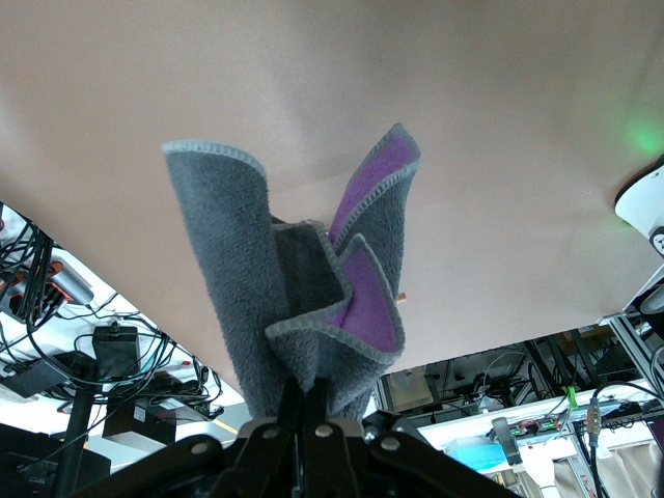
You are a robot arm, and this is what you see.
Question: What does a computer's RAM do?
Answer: It temporarily holds the data and programs the computer is currently using.

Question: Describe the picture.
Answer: A robot gripper holds up a folded two-sided cloth over a plain, light surface, with cables and electronic equipment around the edges.

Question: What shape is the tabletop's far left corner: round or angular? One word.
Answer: Angular

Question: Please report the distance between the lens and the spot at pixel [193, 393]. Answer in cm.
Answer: 109.3

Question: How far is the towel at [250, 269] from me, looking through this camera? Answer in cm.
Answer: 15.1

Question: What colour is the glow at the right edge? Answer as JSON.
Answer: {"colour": "green"}

